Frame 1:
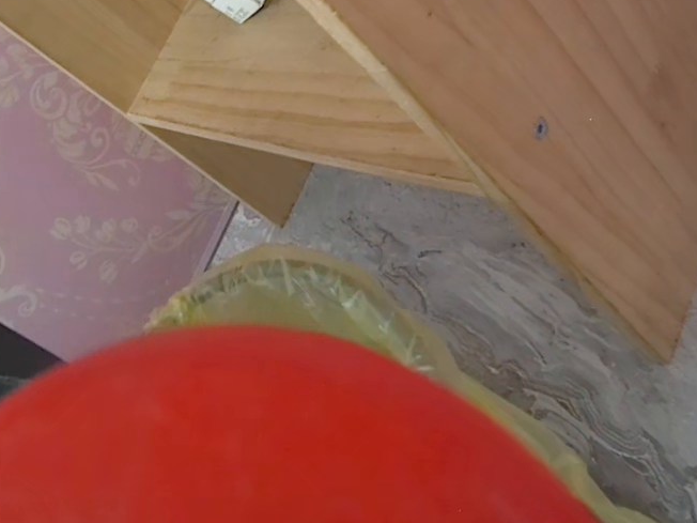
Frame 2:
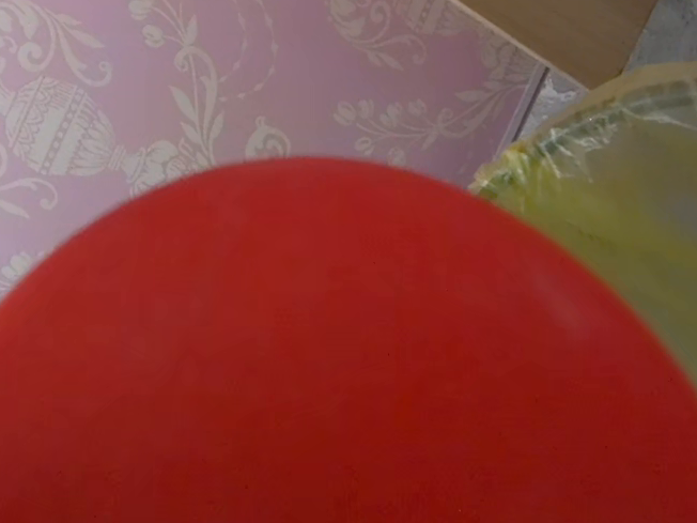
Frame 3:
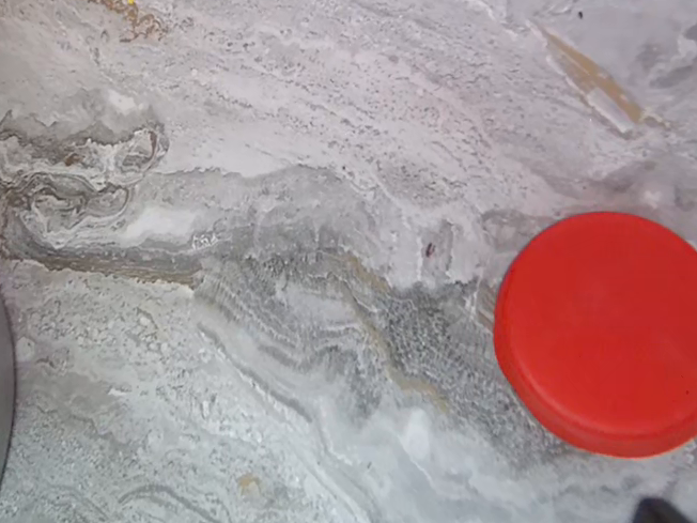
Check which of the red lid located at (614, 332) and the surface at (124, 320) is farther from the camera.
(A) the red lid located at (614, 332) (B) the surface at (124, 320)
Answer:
B
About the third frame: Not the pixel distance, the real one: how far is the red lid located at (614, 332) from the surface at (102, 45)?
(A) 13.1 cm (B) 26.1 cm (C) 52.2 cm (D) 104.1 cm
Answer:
B
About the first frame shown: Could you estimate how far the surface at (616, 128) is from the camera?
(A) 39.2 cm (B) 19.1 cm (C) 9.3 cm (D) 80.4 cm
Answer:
A
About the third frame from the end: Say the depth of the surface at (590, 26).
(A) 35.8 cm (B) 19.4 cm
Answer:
A
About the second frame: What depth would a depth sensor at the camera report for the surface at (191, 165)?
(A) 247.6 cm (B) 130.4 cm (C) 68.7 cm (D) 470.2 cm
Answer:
C
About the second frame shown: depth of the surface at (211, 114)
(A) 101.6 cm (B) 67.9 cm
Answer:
B
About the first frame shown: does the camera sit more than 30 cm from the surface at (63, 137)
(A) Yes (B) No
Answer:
A
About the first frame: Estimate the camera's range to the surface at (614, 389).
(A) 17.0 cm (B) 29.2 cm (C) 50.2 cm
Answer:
C
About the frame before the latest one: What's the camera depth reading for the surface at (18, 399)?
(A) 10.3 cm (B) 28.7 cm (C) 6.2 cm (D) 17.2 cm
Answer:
C
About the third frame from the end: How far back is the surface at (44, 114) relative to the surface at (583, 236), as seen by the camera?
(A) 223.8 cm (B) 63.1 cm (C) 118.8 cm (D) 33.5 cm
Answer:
D
